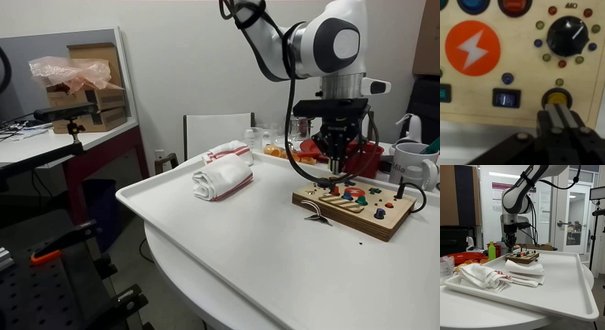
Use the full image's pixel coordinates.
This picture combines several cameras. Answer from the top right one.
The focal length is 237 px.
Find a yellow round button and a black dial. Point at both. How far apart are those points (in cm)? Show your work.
Yellow round button: pixel (557, 98), depth ≈ 16.8 cm
Black dial: pixel (568, 35), depth ≈ 14.8 cm
Gap across the image ≈ 4.0 cm
Depth gap = 16.8 − 14.8 = 2.0 cm
Distance = √(gap across the image² + depth gap²) = √(4.0² + 2.0²) = 4.5 cm
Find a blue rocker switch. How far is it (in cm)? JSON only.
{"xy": [506, 98], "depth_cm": 17.3}
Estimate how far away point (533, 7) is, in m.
0.148
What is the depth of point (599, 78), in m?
0.164
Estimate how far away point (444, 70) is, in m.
0.173
